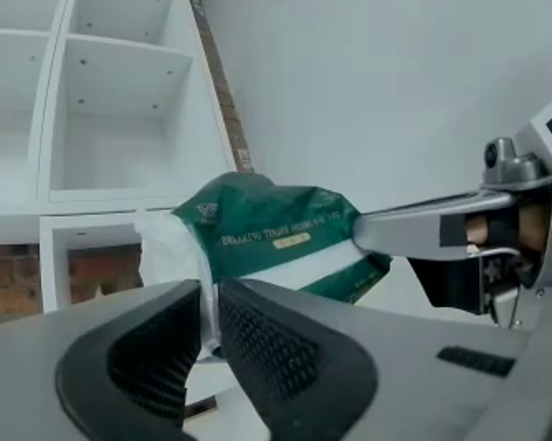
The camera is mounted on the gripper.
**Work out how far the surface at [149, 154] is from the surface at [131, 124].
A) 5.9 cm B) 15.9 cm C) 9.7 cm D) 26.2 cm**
C) 9.7 cm

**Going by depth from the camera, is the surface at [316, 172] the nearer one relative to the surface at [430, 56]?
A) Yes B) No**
B) No

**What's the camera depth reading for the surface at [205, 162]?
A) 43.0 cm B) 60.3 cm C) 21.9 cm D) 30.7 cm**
A) 43.0 cm

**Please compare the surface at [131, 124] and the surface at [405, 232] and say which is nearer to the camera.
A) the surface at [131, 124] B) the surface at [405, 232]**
B) the surface at [405, 232]

